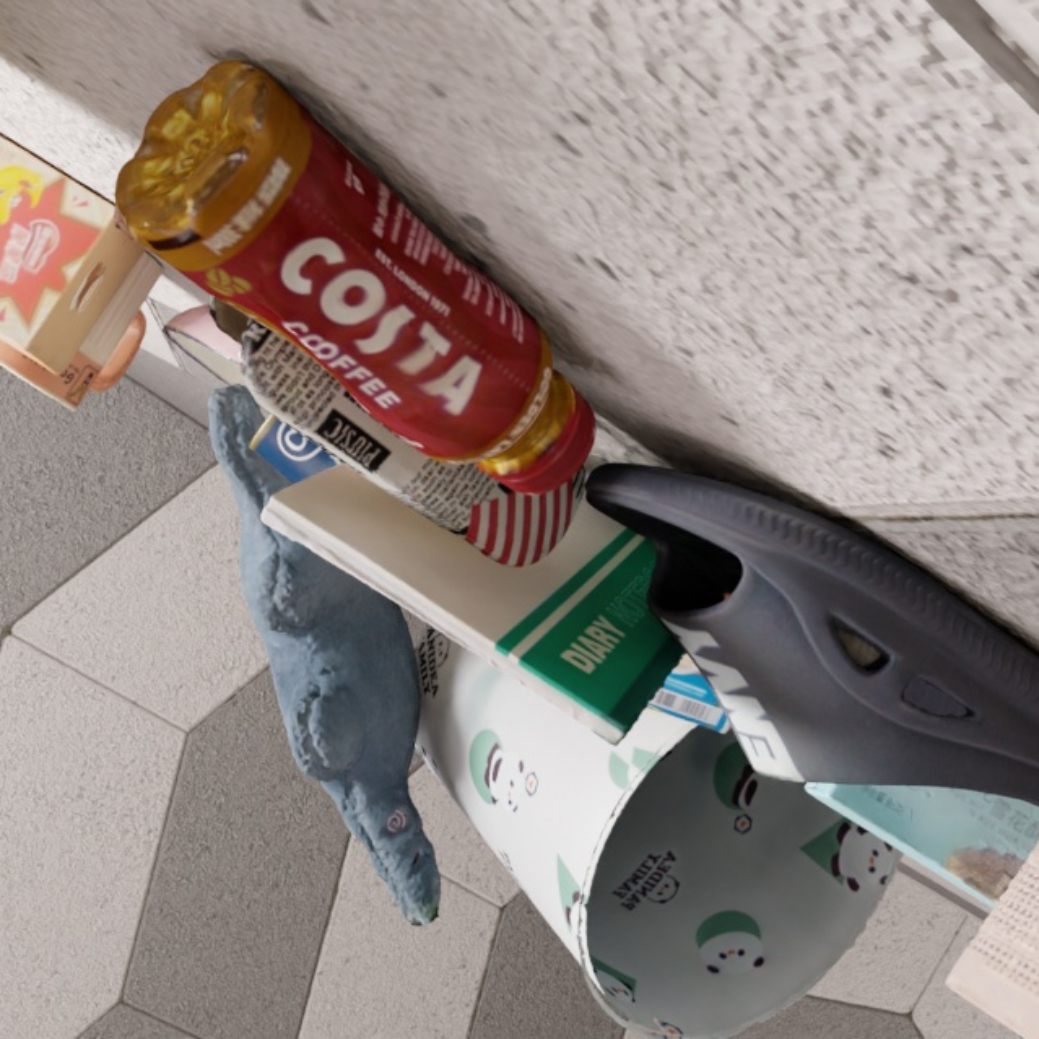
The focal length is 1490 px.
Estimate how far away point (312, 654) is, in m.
0.88
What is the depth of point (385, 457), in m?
0.49
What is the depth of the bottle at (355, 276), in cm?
45.2
